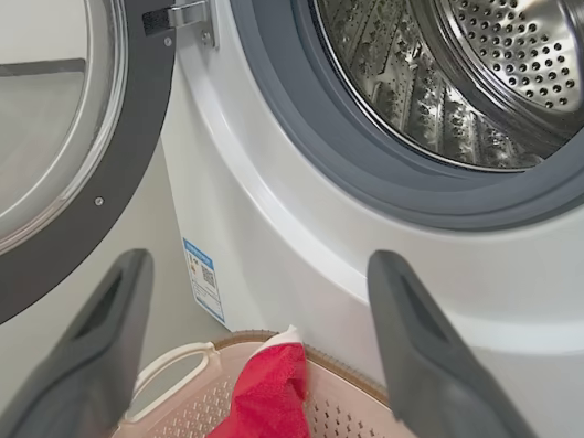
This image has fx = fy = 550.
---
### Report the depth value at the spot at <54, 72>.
39.8 cm

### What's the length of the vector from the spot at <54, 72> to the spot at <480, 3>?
44.8 cm

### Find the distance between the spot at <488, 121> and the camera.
61.0 cm

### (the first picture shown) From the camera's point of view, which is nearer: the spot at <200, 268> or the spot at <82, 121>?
The spot at <82, 121>

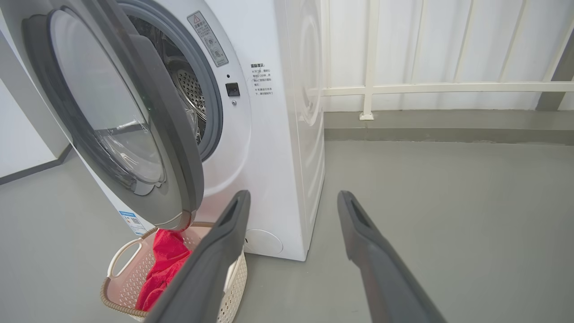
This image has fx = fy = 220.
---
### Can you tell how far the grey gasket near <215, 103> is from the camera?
37.8 cm

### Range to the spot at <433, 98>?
102.1 cm

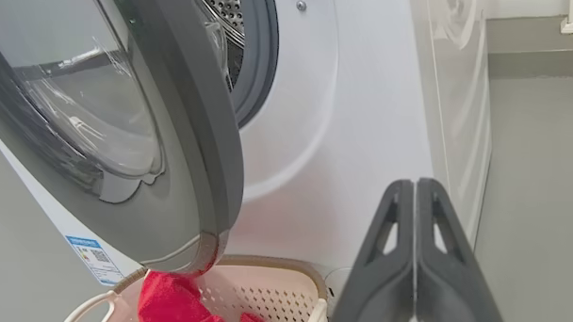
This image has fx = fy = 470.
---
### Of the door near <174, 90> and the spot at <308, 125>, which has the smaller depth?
The door near <174, 90>

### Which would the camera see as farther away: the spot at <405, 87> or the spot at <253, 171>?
The spot at <253, 171>

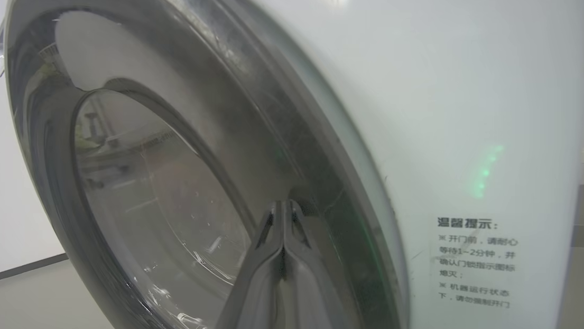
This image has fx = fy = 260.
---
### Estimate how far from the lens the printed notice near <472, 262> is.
9.8 cm

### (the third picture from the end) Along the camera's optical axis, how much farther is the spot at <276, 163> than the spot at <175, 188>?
10.8 cm

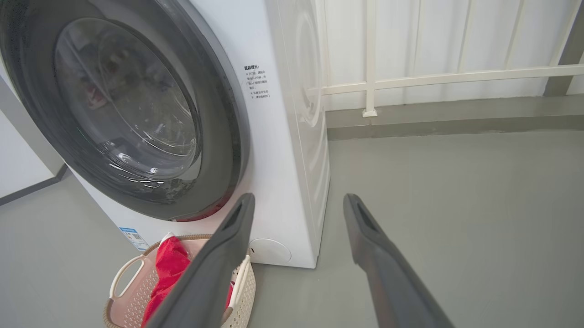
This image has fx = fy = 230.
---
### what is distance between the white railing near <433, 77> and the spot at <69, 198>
177.1 cm

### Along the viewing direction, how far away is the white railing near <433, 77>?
92.9 cm

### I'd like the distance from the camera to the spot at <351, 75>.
100.2 cm

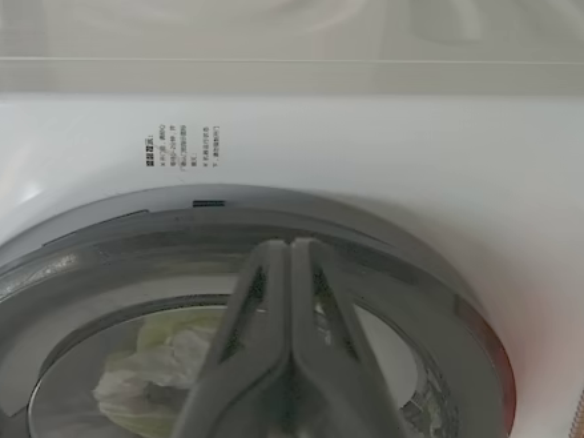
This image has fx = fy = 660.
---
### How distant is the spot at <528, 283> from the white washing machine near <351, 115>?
19.1 cm

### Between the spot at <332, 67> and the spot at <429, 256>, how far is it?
13.7 cm

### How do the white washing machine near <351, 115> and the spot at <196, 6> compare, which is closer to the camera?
The white washing machine near <351, 115>

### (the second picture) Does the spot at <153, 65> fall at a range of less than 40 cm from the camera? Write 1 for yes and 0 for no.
1

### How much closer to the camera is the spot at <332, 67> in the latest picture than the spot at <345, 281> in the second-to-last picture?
8.7 cm

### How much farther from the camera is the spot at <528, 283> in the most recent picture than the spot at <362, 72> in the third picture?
10.4 cm

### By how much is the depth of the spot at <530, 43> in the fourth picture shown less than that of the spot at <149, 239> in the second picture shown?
45.7 cm

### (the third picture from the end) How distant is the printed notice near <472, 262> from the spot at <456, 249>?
0.7 cm

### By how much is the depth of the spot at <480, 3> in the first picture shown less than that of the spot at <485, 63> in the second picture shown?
27.9 cm

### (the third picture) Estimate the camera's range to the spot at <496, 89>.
96.1 cm

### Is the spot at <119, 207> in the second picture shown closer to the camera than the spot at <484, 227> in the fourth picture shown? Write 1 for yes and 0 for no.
0

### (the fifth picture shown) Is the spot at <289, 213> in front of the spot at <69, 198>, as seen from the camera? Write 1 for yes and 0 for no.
1

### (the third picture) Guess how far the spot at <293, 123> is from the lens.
45.1 cm

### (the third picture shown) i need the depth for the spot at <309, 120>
43.7 cm

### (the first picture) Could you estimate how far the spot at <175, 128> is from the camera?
53.3 cm

